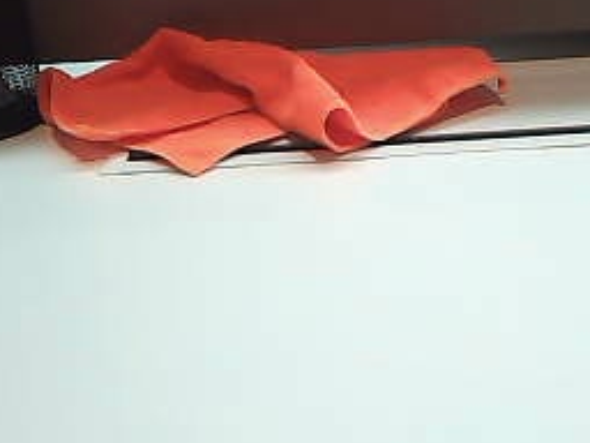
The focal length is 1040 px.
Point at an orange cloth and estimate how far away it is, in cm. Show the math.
Position in the image: (192, 98)
Edge pixels: (39, 92), (435, 117)
Size in the image = sqrt((435 - 39)^2 + (117 - 92)^2) = 397 px
True size: about 25.4 cm
Depth = focal length * true size / size in the image = 1040 * 25.4 / 397 = 66.5 cm
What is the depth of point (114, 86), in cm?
68.8
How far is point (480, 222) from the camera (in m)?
0.523
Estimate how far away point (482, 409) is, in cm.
39.0
